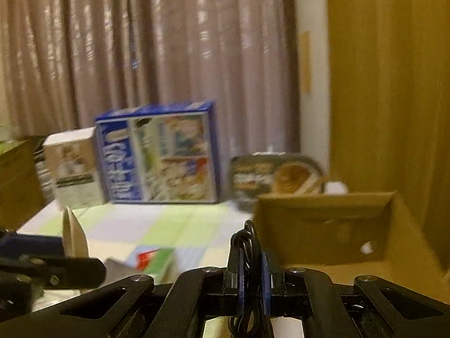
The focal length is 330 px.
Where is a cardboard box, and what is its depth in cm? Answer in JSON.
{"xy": [159, 152], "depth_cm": 71.5}
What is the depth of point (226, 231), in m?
0.644
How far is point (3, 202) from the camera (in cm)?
110.7
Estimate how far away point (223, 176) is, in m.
0.740
